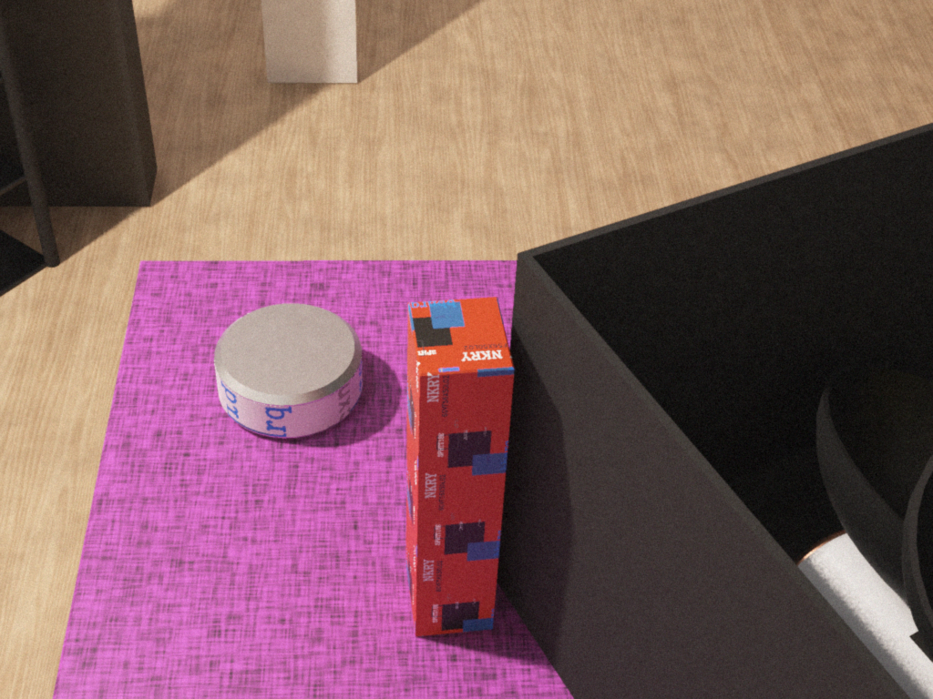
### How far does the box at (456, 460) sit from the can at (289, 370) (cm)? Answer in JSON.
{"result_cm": 20.3}

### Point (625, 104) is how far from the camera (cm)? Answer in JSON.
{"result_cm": 235.3}

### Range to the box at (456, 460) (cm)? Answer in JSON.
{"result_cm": 60.0}

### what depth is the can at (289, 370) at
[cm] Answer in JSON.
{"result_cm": 77.5}

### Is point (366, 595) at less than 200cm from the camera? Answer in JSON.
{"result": true}

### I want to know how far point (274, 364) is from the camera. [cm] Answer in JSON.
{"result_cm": 77.8}

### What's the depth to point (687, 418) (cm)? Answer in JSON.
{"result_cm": 70.5}

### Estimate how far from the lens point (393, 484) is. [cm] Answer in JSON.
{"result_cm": 76.2}

